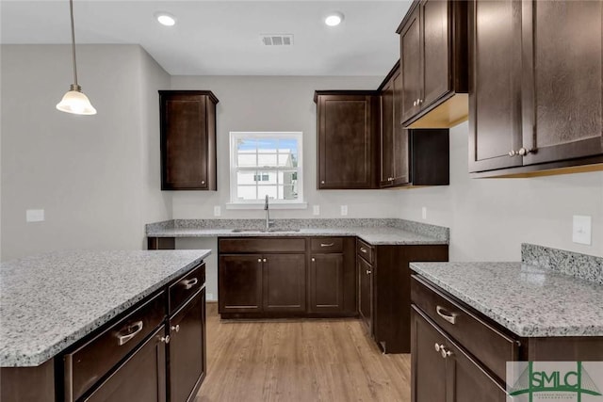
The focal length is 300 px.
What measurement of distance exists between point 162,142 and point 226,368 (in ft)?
7.80

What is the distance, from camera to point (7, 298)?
106 centimetres

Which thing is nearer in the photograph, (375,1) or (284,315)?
(375,1)

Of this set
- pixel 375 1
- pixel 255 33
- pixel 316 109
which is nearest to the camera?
pixel 375 1

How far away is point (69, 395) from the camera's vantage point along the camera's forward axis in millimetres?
796

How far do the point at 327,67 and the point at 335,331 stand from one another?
2856 millimetres

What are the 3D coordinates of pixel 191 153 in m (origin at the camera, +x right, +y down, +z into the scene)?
(-1.22, -0.52, 3.33)

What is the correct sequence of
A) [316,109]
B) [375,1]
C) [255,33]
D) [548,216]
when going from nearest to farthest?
1. [548,216]
2. [375,1]
3. [255,33]
4. [316,109]

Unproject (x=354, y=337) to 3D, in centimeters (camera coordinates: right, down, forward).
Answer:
(49, 127, 278)

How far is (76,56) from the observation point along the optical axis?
292cm

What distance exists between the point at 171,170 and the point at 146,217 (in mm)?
598

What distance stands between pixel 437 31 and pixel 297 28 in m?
1.49

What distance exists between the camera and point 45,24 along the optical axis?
8.61 feet

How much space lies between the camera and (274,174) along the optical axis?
149 inches

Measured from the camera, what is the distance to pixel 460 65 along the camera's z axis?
4.79ft

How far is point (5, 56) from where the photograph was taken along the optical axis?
295 centimetres

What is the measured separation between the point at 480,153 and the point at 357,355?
6.17 ft

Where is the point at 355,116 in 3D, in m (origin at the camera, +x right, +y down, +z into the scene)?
(0.60, -0.94, 3.33)

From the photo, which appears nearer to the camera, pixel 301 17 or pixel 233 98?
pixel 301 17

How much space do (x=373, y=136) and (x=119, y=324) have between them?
9.65ft

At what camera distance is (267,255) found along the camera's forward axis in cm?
308

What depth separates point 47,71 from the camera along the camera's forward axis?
2949 millimetres

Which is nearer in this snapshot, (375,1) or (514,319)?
(514,319)
